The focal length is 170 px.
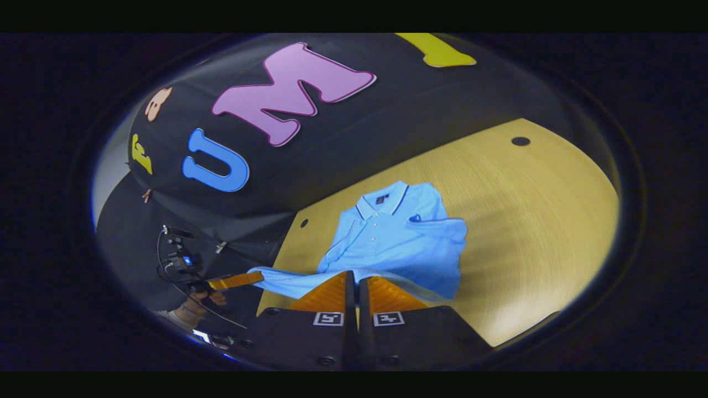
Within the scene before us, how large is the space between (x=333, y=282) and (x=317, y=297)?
25mm

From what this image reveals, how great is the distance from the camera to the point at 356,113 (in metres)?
0.409

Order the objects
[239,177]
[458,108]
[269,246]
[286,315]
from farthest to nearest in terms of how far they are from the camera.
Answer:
[269,246] > [239,177] > [458,108] > [286,315]

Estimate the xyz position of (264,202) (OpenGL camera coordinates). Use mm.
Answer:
(-408, 50, -676)

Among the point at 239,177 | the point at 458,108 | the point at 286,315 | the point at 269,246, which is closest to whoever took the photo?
the point at 286,315

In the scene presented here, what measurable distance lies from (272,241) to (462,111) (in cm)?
108.5

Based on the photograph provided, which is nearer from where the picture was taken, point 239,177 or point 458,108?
point 458,108

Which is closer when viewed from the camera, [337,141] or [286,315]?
[286,315]

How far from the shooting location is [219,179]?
0.514m

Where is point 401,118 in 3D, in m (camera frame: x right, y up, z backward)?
(0.145, 0.332, -0.421)

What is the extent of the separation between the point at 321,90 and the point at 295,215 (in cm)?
64.6

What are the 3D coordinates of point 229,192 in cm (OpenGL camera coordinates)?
(-55.5, 10.0, -57.3)

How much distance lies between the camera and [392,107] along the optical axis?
1.280ft

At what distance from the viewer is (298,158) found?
0.556 metres

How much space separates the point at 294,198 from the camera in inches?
28.29

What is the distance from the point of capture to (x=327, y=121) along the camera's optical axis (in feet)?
1.417

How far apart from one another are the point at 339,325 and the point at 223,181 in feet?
2.467

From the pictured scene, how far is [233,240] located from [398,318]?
94.1cm

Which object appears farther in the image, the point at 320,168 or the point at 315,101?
the point at 320,168

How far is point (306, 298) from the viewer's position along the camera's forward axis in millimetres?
96

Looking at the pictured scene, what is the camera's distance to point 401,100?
36.6cm

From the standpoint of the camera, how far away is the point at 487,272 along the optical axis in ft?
0.474
